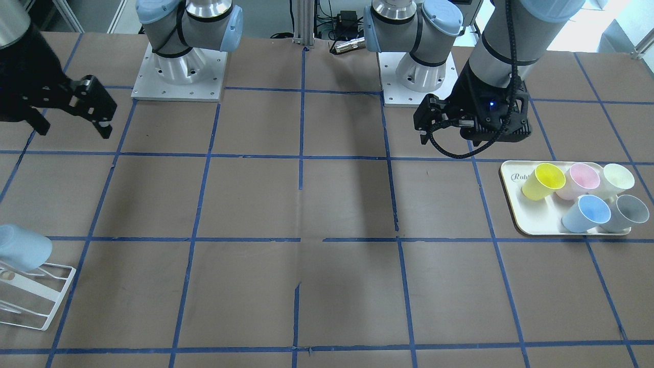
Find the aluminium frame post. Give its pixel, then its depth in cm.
(303, 27), 113.7 cm
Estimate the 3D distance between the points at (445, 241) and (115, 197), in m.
0.83
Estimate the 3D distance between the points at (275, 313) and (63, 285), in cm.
46.1
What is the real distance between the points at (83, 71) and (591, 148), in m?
1.54
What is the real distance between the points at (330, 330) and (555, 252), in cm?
57.8
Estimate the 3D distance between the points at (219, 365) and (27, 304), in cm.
42.8
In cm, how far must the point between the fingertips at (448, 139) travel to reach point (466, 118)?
8.9
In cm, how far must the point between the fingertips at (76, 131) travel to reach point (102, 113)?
9.1
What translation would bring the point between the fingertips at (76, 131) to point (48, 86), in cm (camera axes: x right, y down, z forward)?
3.0, -4.1, -9.1
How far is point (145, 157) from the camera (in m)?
0.95
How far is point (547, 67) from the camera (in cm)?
119.8
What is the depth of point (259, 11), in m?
2.32
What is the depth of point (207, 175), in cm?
93.1
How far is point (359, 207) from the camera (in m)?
0.90
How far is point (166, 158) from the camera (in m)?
0.95
